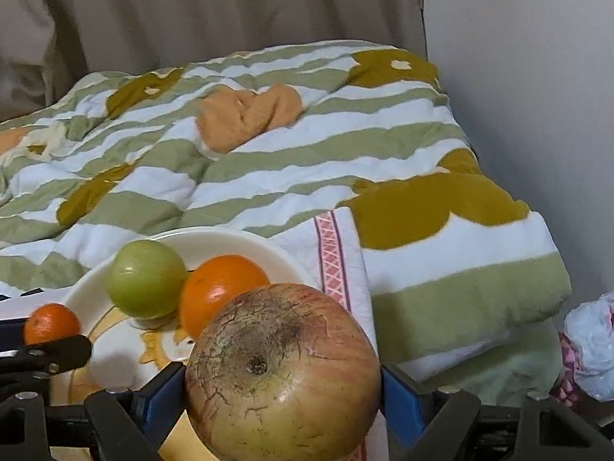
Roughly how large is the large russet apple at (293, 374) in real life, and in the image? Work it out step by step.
Physical span ≈ 5.9 cm
Edge pixels: (216, 457), (350, 314)
Span in the image = √((350 − 216)² + (457 − 314)²) = 196 px
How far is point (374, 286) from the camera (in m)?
0.419
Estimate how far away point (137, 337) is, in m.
0.278
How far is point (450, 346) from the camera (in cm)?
39.1
